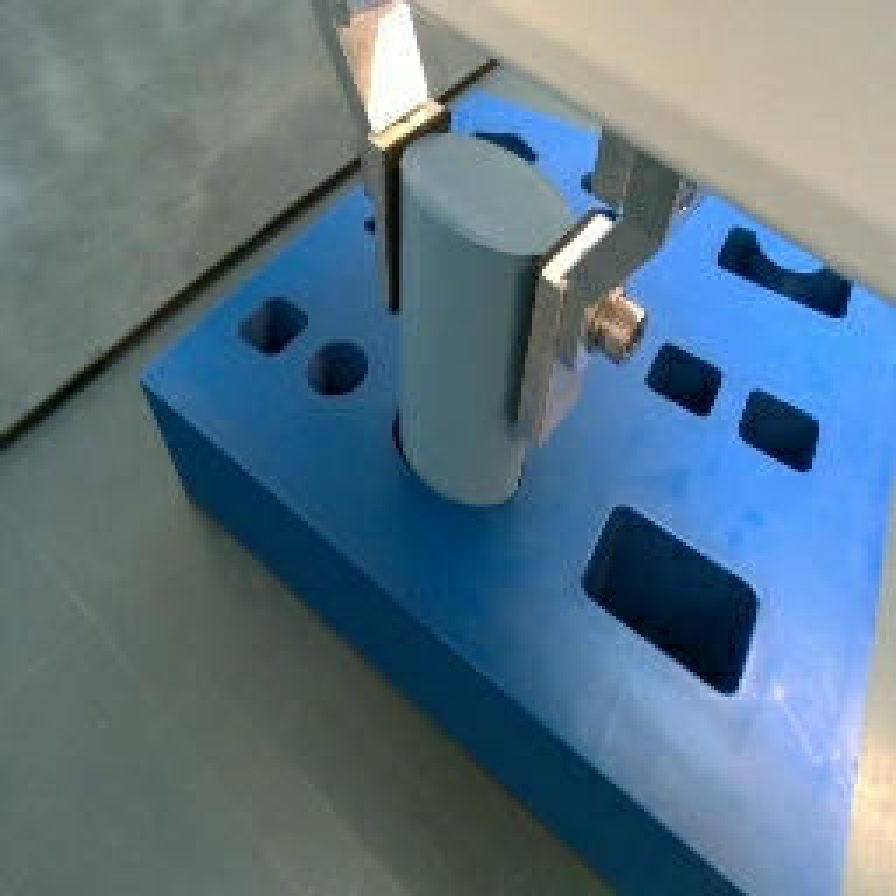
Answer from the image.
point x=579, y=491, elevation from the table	4.9 centimeters
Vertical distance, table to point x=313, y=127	2.4 centimeters
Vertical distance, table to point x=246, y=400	4.9 centimeters
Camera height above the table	18.2 centimeters
